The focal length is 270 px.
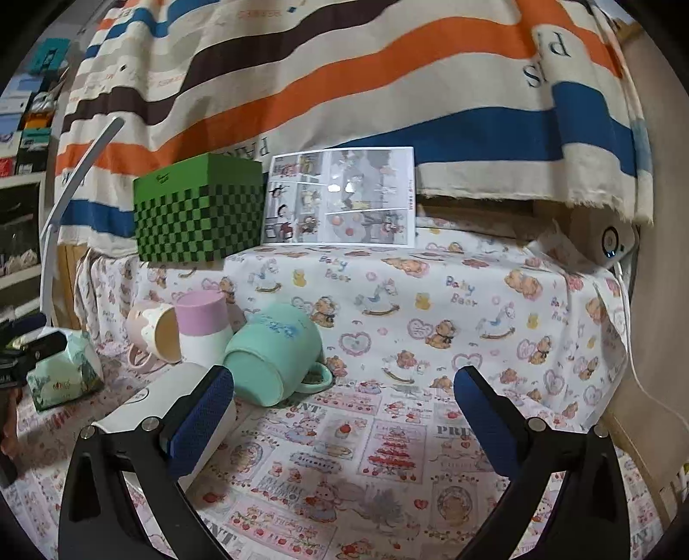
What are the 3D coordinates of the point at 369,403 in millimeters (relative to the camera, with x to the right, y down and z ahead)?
(27, 124, 271)

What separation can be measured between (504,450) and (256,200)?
404 mm

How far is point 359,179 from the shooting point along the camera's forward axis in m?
0.37

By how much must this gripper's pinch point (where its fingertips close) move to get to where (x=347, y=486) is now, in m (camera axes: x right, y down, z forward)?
(0.001, 0.116, 0.037)

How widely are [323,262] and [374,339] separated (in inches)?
4.03

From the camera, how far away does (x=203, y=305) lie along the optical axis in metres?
0.26

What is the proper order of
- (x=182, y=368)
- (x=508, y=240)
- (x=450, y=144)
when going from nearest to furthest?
(x=182, y=368) → (x=450, y=144) → (x=508, y=240)

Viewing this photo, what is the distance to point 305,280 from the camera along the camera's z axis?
289 mm

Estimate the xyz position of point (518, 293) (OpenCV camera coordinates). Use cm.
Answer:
(18.2, 0.3, 23.6)

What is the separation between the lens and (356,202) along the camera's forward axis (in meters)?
0.37

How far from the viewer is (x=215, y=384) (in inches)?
3.56

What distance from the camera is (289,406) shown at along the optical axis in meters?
0.26

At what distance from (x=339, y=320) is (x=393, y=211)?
0.17 meters

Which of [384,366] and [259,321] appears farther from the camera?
[384,366]

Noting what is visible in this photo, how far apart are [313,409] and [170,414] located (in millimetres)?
212

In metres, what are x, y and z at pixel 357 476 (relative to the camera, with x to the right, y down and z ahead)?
(0.010, 0.150, 0.175)

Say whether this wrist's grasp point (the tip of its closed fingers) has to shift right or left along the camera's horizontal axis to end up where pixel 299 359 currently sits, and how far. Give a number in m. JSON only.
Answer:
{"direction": "left", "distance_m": 0.047}

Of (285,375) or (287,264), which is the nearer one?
(285,375)

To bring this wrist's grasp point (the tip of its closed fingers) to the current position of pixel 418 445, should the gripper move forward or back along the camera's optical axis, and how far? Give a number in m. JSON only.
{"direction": "forward", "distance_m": 0.077}

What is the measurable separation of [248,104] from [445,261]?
39.4 centimetres

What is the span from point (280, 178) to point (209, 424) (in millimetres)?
390

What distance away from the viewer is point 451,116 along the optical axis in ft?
0.85

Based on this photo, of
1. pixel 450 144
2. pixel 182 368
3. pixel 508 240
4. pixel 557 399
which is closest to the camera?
pixel 182 368

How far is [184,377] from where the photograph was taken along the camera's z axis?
0.587 feet

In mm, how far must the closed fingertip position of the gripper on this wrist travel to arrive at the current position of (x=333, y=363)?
194

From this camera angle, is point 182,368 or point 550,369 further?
point 550,369

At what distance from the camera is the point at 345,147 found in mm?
374
